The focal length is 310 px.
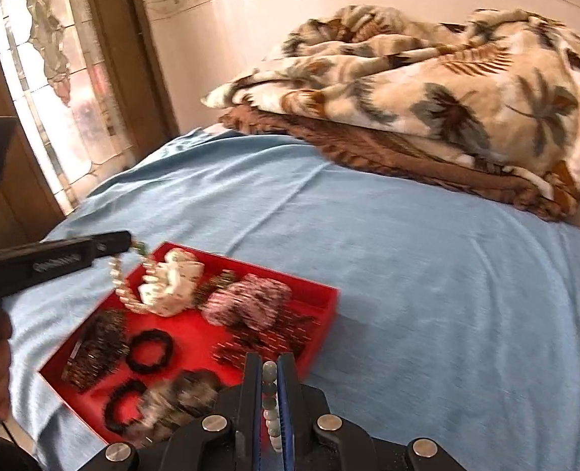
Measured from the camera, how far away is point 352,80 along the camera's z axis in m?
0.555

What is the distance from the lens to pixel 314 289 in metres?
0.310

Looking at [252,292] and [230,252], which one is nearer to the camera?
[252,292]

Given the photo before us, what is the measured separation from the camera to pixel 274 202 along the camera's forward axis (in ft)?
1.674

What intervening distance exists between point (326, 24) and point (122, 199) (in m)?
0.703

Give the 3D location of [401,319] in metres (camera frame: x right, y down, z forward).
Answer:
(0.118, 0.085, 0.301)

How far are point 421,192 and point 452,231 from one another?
0.389ft

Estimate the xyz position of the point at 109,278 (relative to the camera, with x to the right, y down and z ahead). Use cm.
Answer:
(-25.7, 5.4, 38.6)

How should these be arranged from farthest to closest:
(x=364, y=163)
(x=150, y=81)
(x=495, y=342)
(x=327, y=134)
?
(x=150, y=81), (x=327, y=134), (x=364, y=163), (x=495, y=342)

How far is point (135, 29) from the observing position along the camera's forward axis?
35.36 inches

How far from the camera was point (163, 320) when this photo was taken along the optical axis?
316 millimetres

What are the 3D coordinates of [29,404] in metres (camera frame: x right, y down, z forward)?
(-0.310, 0.189, 0.226)

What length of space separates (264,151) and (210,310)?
1.509 ft

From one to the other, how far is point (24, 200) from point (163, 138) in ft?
2.043

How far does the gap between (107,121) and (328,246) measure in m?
0.990

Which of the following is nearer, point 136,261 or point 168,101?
point 136,261

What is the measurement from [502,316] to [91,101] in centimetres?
123.6

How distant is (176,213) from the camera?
50.1 centimetres

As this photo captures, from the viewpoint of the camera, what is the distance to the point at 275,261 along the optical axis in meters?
0.392

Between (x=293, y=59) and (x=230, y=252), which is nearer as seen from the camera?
(x=230, y=252)

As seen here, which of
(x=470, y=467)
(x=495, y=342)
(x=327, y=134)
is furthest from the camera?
(x=327, y=134)

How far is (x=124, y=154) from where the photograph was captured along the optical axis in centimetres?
104.2

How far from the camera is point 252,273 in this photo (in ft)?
1.105
